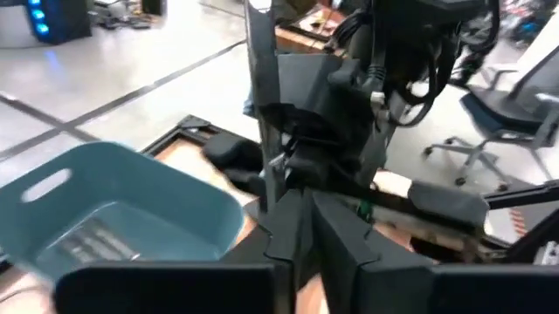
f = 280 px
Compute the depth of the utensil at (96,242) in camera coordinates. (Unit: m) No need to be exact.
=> 0.42
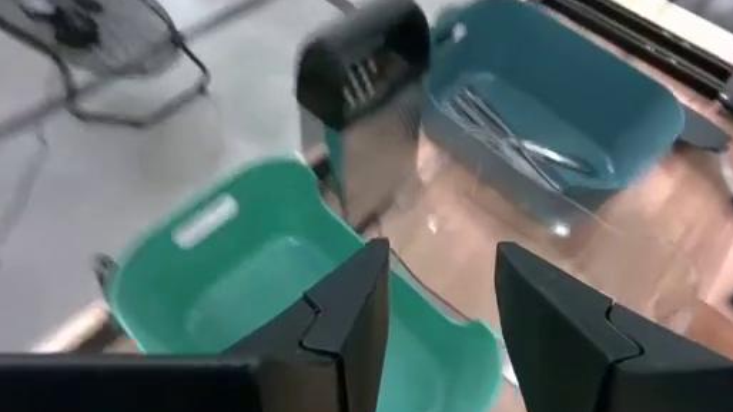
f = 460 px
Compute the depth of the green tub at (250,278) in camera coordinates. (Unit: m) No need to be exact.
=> 0.48
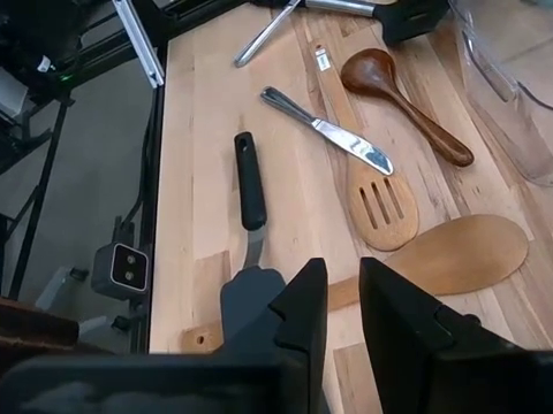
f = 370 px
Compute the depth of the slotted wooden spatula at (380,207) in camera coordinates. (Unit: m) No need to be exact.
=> 0.33
